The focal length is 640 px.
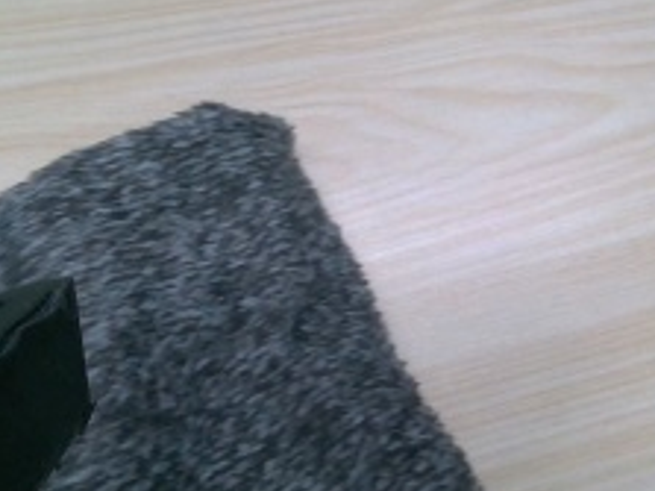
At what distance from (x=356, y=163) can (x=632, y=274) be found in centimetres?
9.0

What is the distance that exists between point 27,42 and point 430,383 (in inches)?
7.04

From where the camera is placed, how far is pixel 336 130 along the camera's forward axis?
210 millimetres

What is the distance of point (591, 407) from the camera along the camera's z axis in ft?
0.549

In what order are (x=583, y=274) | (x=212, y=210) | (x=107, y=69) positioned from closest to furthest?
1. (x=212, y=210)
2. (x=583, y=274)
3. (x=107, y=69)

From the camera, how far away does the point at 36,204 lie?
156 mm

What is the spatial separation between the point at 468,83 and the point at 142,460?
0.161 meters

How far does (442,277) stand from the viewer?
7.27 inches

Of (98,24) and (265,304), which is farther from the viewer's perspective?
(98,24)

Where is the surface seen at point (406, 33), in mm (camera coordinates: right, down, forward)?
(29, -76, 234)

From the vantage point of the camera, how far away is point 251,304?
0.493 ft

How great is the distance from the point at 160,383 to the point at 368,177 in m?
0.094

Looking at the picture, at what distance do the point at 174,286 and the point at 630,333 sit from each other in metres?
0.125

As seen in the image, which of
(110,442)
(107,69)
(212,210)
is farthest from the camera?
(107,69)

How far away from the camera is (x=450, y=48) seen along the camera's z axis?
0.231 metres

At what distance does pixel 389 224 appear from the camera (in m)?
0.193

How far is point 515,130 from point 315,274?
9.7 cm

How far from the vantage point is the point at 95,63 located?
221 millimetres

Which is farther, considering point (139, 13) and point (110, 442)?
point (139, 13)

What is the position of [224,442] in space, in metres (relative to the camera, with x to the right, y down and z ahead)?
(-0.023, 0.044, 0.140)

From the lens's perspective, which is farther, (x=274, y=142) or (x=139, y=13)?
(x=139, y=13)

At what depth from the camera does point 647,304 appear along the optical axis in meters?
0.183

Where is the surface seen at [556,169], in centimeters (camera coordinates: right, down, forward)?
(7.4, -2.4, 20.6)
